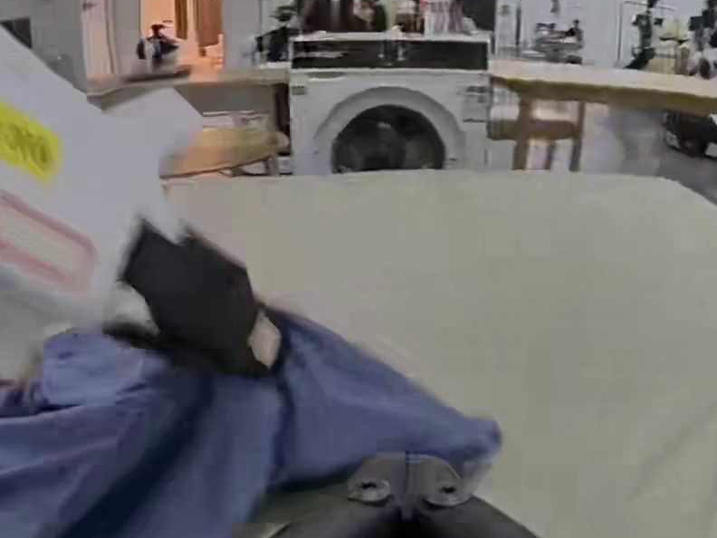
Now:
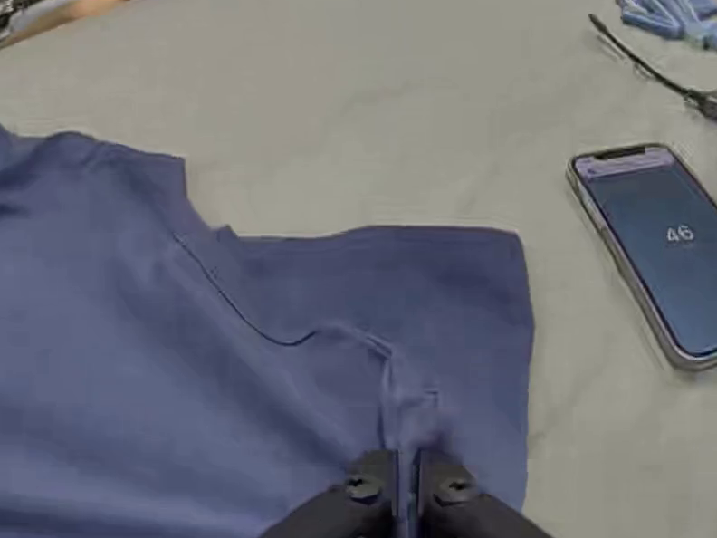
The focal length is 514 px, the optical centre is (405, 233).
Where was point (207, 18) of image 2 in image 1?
[400, 239]
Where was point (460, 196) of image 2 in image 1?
[701, 489]
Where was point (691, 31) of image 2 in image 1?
out of view
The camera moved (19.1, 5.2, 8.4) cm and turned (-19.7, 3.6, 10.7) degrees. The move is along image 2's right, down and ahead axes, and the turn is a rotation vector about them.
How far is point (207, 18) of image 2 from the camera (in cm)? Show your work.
In image 1: (400, 239)
Lens distortion: too large to triangulate
Estimated depth ≈ 62.5 cm
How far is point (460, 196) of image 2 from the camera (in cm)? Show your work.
In image 1: (701, 489)
Lens distortion: too large to triangulate
Estimated depth ≈ 28.4 cm
